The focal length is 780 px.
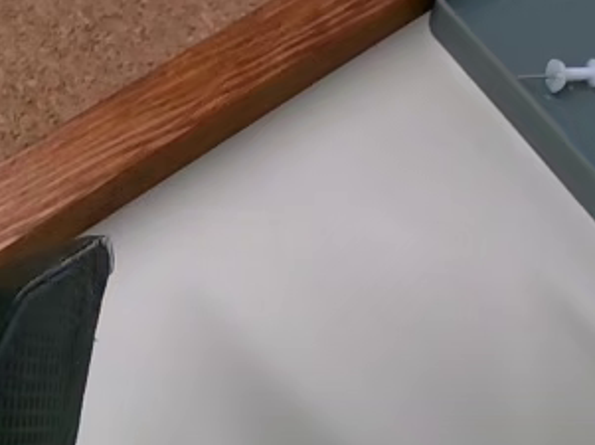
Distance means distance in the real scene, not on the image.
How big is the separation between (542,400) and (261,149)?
7.8 cm

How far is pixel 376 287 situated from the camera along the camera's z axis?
0.17m

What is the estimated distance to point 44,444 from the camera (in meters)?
0.08

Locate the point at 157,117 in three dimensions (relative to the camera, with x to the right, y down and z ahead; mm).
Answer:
(-31, -23, 172)

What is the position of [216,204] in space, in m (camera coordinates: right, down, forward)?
(-0.017, -0.004, 0.170)

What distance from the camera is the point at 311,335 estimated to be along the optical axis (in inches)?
6.36

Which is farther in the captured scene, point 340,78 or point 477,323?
point 340,78

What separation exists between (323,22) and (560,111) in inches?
2.37

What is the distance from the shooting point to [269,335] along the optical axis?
0.529 ft

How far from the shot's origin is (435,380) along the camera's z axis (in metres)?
0.16

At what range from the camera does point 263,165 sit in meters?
0.17

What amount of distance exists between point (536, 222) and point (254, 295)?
0.06 meters

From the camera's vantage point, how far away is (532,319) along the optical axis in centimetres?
16.4

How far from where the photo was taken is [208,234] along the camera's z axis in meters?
0.17

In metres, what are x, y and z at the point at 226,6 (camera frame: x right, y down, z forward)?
(-0.017, -0.051, 0.184)

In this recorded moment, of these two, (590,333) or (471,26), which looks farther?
(471,26)

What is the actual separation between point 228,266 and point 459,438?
5.8 cm

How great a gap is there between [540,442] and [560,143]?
6.3cm

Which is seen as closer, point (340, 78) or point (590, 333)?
point (590, 333)

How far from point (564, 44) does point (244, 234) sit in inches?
3.68

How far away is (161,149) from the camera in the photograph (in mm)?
170
